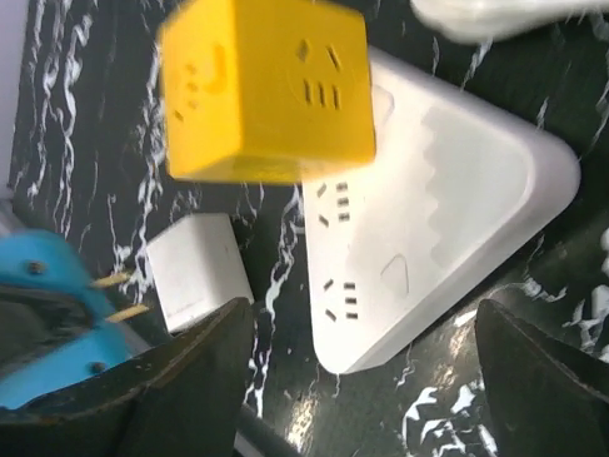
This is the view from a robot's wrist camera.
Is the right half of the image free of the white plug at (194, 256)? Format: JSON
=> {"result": "yes"}
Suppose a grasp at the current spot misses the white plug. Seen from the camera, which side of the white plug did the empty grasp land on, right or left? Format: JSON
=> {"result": "right"}
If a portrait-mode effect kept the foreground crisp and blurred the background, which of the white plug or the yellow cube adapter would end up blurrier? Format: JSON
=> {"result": "the white plug"}
